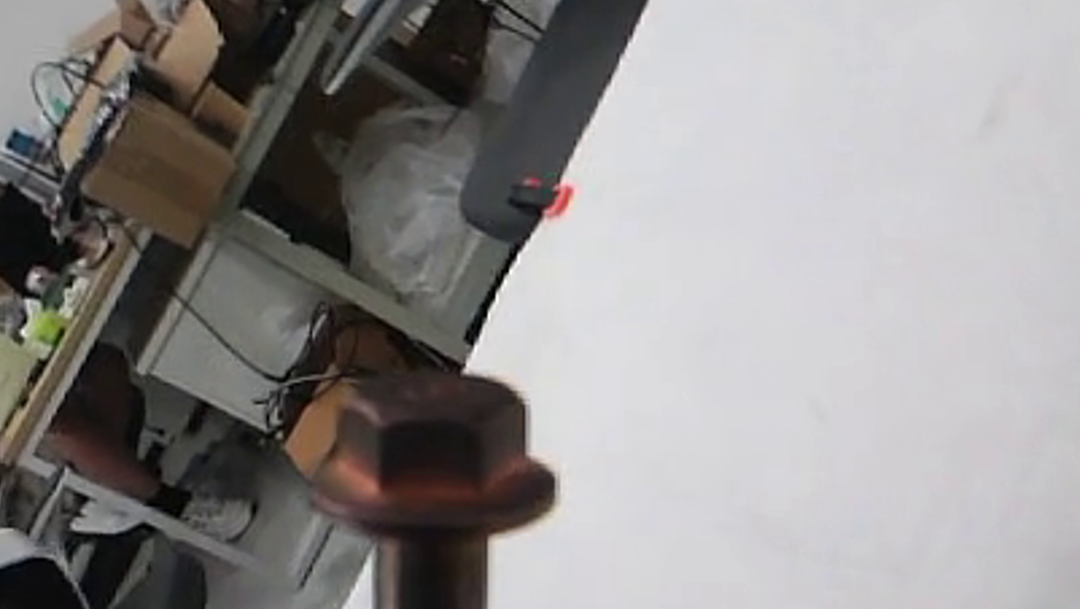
[request] the cardboard box located at [160, 173] how wide
[reply] About 18.8 centimeters, judging by the image.
[request] Which is nearer to us in this shot, the cardboard box located at [160, 173] or the bolt located at [429, 470]?
[reply] Pretty sure it's the bolt.
[request] Tell me how far it is between the bolt located at [429, 470] and the cardboard box located at [160, 173].
[reply] Roughly 202.4 centimeters.
